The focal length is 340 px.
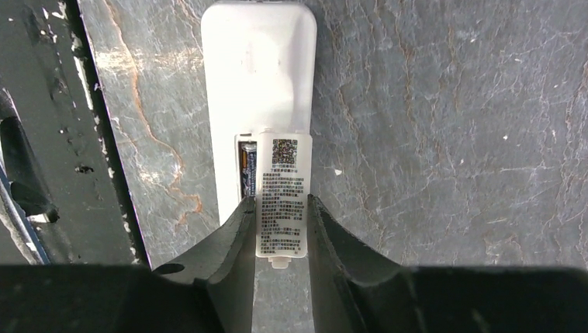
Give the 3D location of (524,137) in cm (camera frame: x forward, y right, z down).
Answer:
(19.3, 13.2, -1.7)

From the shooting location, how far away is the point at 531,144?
0.646ft

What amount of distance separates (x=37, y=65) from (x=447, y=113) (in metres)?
0.21

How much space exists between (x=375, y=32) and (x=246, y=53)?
63mm

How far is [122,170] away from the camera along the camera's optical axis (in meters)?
0.19

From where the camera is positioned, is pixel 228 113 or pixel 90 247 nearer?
pixel 228 113

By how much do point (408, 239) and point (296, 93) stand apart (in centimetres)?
14.0

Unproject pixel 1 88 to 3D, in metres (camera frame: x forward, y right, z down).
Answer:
(0.159, -0.144, -0.038)

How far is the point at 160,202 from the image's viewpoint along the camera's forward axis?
203 mm

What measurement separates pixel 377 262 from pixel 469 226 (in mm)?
183

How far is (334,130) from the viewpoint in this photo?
0.18 meters

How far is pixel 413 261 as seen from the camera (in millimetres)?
245

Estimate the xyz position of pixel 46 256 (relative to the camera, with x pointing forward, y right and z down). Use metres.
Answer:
(0.218, -0.165, 0.060)

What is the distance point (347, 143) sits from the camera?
18.9 centimetres

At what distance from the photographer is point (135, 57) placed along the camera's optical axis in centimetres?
15.6

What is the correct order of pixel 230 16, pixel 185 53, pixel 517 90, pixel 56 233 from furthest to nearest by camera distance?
pixel 56 233 > pixel 517 90 > pixel 185 53 > pixel 230 16

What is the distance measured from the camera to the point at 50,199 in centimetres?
19.5

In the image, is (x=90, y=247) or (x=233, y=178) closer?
(x=233, y=178)

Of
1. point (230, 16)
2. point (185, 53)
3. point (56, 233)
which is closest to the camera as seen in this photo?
point (230, 16)

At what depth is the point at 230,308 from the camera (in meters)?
0.07

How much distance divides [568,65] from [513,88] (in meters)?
0.03

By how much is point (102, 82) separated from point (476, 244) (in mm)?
256
